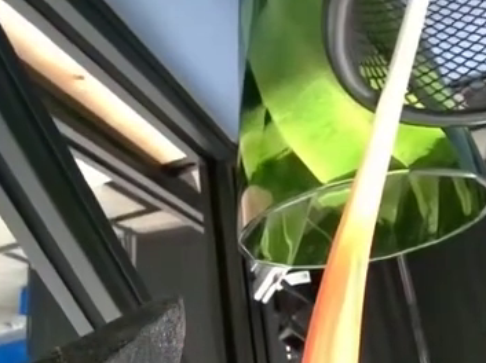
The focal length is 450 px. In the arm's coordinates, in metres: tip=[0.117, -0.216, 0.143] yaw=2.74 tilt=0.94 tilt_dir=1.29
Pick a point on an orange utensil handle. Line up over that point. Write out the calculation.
Orange utensil handle: pixel (343, 271)
Spot straight below the gripper: (328, 266)
Error right in the picture ≈ 0.004 m
Error up in the picture ≈ -0.004 m
Picture right, in the arm's axes = (cos(yaw), sin(yaw)) = (cos(2.74), sin(2.74)) = (-0.920, 0.391)
Picture up, in the arm's axes = (-sin(yaw), cos(yaw)) = (-0.391, -0.920)
Move = error right · picture right + error up · picture up = 0.004 · (-0.920, 0.391) + (-0.004) · (-0.391, -0.920) = (-0.002, 0.005) m
New position = tip + move = (0.117, -0.216) + (-0.002, 0.005) = (0.115, -0.211) m
Distance to move = √((-0.002)² + 0.005²) = 0.005 m
Already lined up (within 0.02 m)? 0.005 < 0.02, so yes
